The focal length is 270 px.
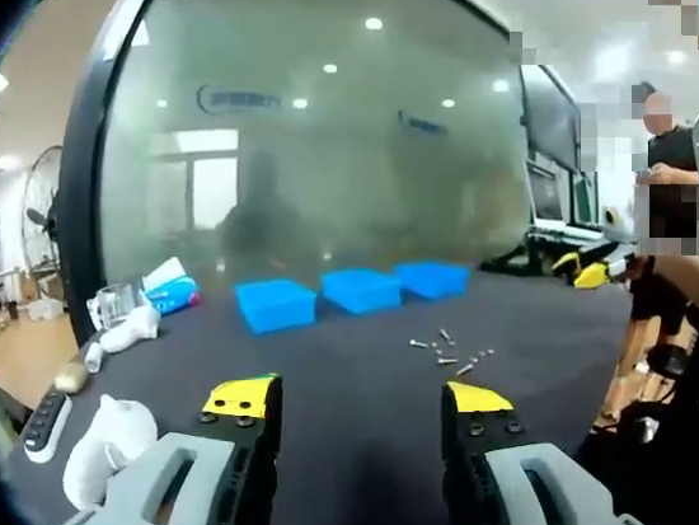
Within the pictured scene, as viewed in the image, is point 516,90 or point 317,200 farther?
point 516,90

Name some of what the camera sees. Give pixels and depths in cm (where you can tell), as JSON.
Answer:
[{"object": "remote", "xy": [47, 421]}, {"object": "person", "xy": [669, 190]}, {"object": "dark table", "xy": [370, 483], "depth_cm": 14.0}, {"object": "glass wall", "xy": [306, 127]}]

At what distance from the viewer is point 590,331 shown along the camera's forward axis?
12.18 inches

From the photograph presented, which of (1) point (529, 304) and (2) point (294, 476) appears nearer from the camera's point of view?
(2) point (294, 476)

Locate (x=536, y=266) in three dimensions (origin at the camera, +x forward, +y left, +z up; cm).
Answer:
(74.8, -62.9, -0.9)

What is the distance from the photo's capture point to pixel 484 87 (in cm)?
98.2

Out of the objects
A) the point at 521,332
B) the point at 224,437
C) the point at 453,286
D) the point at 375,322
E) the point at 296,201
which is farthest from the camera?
the point at 296,201

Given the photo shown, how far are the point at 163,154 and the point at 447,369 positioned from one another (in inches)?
30.18

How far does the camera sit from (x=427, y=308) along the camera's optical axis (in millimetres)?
517

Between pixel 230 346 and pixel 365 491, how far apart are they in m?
0.30

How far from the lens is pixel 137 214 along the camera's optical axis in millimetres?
525

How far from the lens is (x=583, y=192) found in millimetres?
950

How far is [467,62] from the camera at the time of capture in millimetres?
921

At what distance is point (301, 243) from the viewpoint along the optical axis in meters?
0.74

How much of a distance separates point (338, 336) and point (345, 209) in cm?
45.7

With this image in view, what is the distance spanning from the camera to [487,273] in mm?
814

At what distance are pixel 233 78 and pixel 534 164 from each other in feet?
3.44

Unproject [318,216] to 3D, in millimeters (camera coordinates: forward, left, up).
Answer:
(747, 88, 128)
